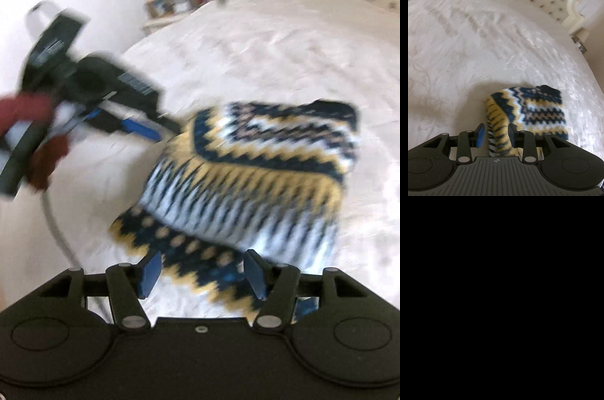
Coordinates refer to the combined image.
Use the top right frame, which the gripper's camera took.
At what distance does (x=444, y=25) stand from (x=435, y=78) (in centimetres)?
18.0

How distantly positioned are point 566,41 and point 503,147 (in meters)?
1.01

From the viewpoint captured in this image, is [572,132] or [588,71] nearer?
[572,132]

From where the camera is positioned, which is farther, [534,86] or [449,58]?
[534,86]

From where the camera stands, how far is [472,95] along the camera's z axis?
0.21 meters

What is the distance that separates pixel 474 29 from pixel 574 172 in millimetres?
364

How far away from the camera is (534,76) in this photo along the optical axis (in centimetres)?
31.8

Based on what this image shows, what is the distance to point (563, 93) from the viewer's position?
37.9cm

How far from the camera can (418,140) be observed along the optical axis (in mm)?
124

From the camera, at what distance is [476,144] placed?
3.81 inches

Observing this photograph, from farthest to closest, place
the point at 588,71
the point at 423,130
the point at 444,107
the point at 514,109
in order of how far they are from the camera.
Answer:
the point at 588,71, the point at 514,109, the point at 444,107, the point at 423,130

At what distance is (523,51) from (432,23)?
304 millimetres

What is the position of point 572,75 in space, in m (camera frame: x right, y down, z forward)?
(0.372, -0.125, 0.531)

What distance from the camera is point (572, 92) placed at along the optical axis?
1.410 feet

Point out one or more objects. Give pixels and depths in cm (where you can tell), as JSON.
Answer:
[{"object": "cream bedspread", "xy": [452, 60], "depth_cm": 20.1}, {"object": "tufted headboard", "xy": [558, 9]}, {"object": "small knitted sweater", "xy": [540, 111], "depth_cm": 25.2}]

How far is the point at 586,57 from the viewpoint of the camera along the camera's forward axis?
146.0 centimetres

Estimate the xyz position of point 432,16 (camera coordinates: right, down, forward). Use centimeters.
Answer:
(-22.0, -25.8, 22.2)

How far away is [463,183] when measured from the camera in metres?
0.04
